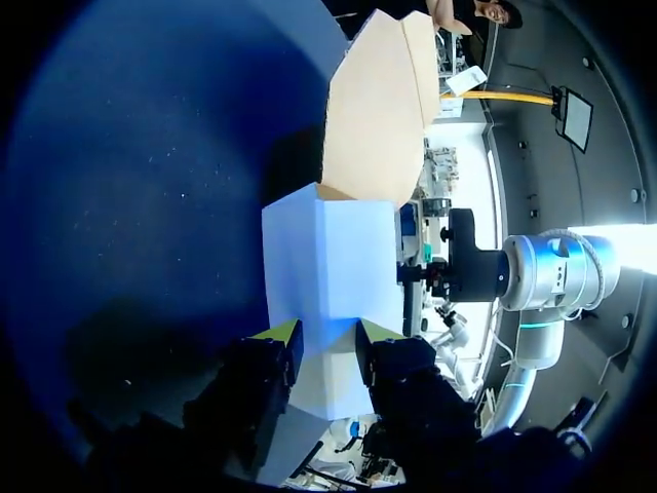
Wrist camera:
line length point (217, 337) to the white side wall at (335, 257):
7.3 centimetres.
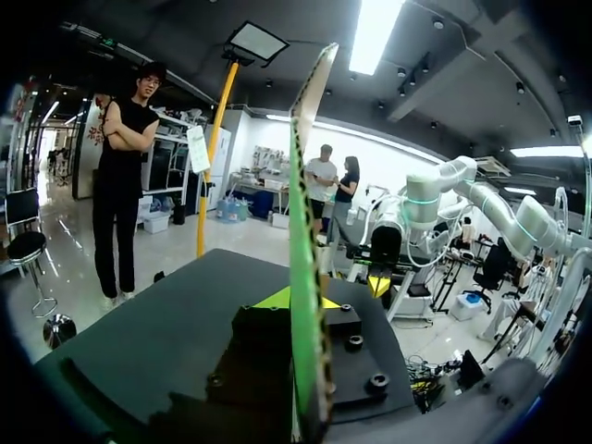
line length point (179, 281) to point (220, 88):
469.3 centimetres.
